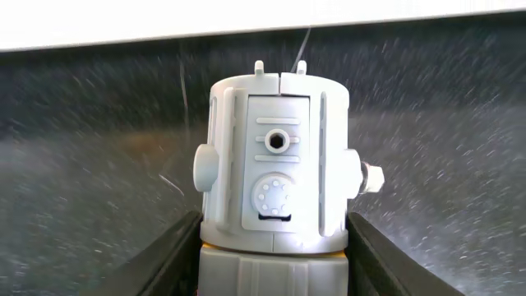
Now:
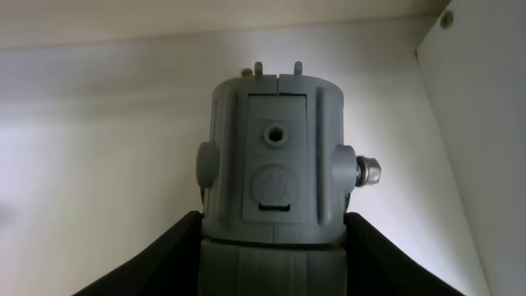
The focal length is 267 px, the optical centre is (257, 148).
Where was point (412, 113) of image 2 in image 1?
out of view
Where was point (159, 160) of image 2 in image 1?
out of view
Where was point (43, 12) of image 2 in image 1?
out of view
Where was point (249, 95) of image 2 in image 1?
moved
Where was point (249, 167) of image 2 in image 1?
moved
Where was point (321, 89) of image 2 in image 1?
moved
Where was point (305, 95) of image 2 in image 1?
moved
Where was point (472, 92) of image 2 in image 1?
out of view
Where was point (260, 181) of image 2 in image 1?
moved
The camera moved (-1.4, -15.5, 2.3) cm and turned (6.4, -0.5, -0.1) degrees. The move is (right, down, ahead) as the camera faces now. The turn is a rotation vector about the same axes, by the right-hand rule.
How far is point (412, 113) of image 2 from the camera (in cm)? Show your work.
In image 1: out of view, so can't triangulate
Estimated depth ~ 14.9 cm
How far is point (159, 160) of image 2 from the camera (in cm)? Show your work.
In image 1: out of view, so can't triangulate
Estimated depth ~ 14.9 cm
